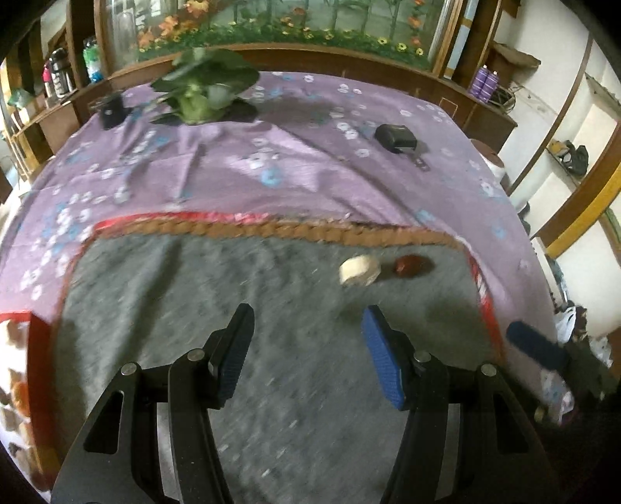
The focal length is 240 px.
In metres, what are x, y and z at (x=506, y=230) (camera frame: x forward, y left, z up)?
(0.239, -0.268, 0.031)

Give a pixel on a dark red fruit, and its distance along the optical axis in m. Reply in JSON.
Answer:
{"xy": [408, 266], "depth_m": 0.173}

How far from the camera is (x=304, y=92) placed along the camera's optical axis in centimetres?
37.8

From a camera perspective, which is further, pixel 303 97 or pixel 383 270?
pixel 303 97

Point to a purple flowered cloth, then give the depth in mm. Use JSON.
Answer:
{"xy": [272, 163], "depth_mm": 229}

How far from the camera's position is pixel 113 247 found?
0.523ft

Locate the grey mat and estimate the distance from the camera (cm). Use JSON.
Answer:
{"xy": [241, 295], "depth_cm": 16.0}

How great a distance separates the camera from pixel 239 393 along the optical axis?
12.6cm

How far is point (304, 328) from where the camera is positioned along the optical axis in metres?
0.155

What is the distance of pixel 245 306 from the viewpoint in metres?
0.112

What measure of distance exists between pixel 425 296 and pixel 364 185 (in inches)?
4.57

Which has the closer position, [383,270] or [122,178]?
[383,270]

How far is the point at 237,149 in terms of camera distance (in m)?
0.250

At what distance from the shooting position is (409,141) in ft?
0.919

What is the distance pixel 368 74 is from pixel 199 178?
3.829 feet

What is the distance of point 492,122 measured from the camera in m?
0.913

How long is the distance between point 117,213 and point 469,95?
1.504 metres

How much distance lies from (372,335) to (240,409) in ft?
0.308

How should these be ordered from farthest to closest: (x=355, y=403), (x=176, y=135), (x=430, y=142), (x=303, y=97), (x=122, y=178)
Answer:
1. (x=303, y=97)
2. (x=430, y=142)
3. (x=176, y=135)
4. (x=122, y=178)
5. (x=355, y=403)

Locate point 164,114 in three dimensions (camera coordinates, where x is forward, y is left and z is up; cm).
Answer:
(27.4, 22.1, 21.5)
